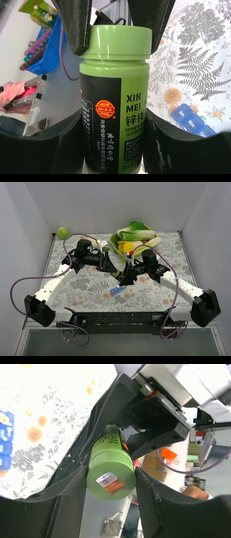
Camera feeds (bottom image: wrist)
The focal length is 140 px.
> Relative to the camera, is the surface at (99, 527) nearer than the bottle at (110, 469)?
no
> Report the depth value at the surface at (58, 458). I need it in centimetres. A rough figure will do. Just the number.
41
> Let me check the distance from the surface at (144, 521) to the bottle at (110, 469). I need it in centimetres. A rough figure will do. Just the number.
5
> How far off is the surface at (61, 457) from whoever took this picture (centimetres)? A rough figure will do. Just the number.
42
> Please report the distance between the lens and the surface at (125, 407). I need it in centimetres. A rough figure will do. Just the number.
18
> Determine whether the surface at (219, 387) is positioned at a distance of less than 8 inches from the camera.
yes
